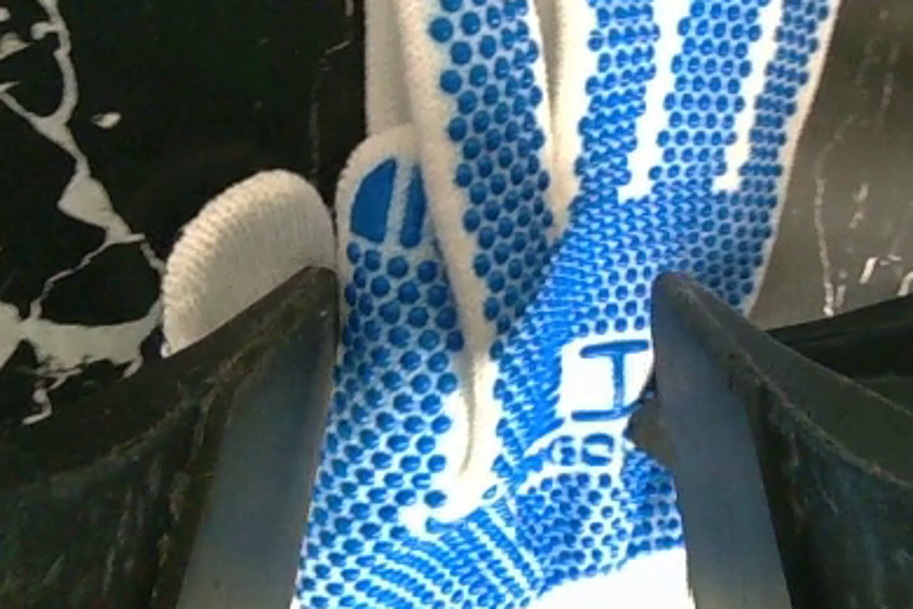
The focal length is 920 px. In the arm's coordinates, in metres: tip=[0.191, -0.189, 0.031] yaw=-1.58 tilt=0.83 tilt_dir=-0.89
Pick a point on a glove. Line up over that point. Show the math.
Glove: at (558, 160)
Going straight down, the gripper lands at: (492, 289)
Offset right in the picture ≈ 0.017 m
Offset up in the picture ≈ 0.017 m
Picture right, in the arm's axes = (cos(yaw), sin(yaw)) = (cos(-1.58), sin(-1.58)) = (-0.009, -1.000)
Picture up, in the arm's axes = (-sin(yaw), cos(yaw)) = (1.000, -0.009)
Move = offset right * picture right + offset up * picture up = 0.017 * (-0.009, -1.000) + 0.017 * (1.000, -0.009) = (0.017, -0.017) m
Target = tip + move = (0.191, -0.189) + (0.017, -0.017) = (0.208, -0.206) m
Length of the move = sqrt(0.017^2 + (-0.017)^2) = 0.024 m
Lined up to begin with (within 0.02 m)? 0.024 >= 0.02, so no
